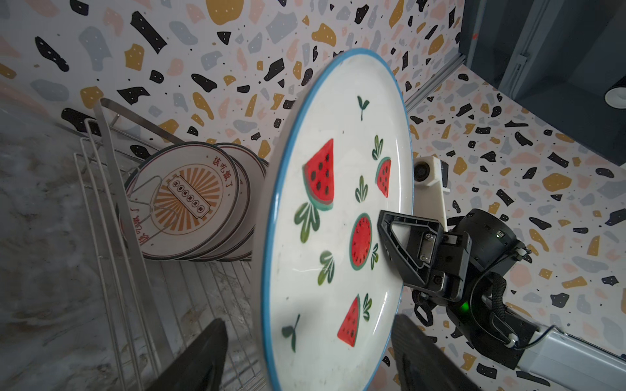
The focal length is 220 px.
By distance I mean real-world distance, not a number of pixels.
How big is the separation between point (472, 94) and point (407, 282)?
0.884m

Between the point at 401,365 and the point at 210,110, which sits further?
the point at 210,110

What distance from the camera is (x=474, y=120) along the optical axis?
2.529 ft

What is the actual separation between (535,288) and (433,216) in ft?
2.030

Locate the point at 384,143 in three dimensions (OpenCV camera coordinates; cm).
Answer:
(6.2, -4.6, 18.1)

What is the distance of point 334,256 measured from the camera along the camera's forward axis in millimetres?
131

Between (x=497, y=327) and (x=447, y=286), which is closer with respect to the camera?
(x=447, y=286)

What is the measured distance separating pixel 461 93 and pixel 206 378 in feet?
3.429

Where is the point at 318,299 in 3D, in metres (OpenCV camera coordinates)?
(0.005, 0.049, 0.118)

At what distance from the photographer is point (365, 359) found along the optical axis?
0.549 feet

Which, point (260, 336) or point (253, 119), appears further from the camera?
point (253, 119)

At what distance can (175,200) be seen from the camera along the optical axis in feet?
1.078

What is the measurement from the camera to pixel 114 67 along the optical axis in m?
0.372

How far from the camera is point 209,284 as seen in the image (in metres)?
0.394

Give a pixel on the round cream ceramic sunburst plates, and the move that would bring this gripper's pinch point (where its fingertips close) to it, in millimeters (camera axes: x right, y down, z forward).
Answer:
(189,203), offset (-177, -51, 230)

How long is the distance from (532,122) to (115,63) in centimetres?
109.2

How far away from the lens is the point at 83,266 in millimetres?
254

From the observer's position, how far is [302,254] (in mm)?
104
